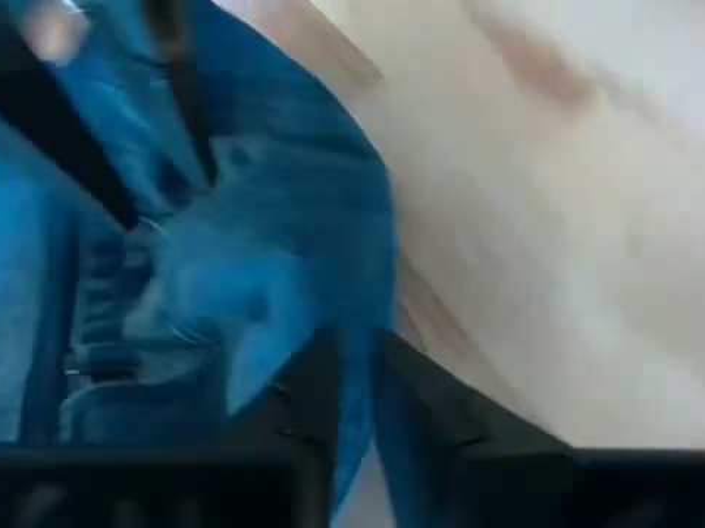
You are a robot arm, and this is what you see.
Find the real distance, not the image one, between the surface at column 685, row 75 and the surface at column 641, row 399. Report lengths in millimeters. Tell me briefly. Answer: roughly 107 mm
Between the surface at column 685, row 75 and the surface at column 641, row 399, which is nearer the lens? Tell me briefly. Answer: Closer: the surface at column 641, row 399
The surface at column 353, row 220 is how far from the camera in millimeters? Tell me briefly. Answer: Estimated at 157 mm.
